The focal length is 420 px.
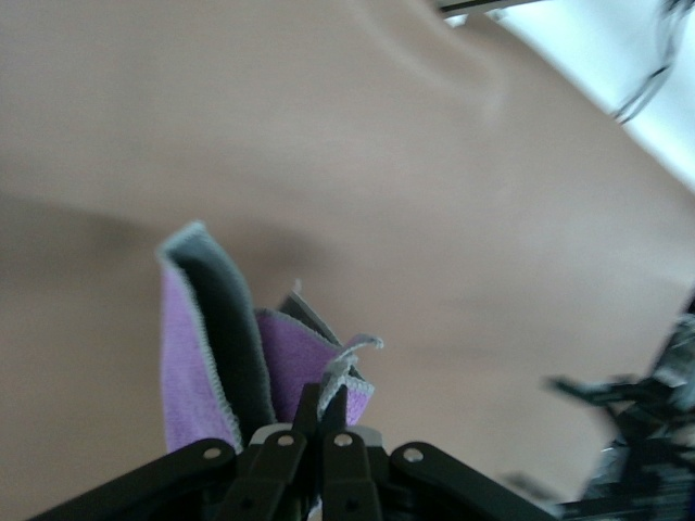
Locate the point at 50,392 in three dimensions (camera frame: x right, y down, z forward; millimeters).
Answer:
(-322, 136, 447)

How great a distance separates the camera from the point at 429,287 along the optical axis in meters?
0.68

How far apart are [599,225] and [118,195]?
2.836 feet

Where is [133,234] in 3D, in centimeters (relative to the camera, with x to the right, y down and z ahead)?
(-22.6, -3.1, 43.4)

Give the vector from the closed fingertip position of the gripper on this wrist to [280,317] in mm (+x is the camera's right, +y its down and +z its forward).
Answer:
(-29, -33, 69)

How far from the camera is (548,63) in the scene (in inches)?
24.97

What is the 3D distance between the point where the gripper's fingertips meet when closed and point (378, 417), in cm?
59.3

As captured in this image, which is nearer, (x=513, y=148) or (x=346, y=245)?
(x=346, y=245)

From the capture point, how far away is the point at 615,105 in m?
0.75

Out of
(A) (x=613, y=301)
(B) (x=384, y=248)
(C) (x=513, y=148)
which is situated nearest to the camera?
(B) (x=384, y=248)

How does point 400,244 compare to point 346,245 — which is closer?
point 346,245

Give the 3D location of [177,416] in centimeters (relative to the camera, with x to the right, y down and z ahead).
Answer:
(-7.4, 6.5, 18.0)

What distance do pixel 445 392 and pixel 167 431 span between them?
67.1 centimetres

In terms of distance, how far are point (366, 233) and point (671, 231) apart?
892 millimetres

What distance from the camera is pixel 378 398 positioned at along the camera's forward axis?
2.314 ft

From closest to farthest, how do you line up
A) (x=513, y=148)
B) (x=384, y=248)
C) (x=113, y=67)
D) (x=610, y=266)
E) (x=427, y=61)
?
(x=113, y=67)
(x=427, y=61)
(x=384, y=248)
(x=513, y=148)
(x=610, y=266)

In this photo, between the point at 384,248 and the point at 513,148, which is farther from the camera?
the point at 513,148

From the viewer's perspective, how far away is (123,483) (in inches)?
3.91

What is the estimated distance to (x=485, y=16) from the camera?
21.52 inches

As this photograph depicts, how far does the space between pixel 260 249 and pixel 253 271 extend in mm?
30

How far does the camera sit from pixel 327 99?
1.595 ft

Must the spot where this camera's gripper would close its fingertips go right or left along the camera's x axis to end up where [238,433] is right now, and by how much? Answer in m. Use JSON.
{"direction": "left", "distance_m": 0.029}

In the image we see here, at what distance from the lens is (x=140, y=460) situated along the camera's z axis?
52.6cm

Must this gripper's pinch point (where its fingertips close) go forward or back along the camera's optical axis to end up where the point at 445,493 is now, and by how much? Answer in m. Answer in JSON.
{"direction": "back", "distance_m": 0.067}

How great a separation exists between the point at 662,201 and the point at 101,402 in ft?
3.76

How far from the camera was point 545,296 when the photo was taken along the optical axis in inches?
33.44

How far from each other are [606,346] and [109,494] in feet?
3.98
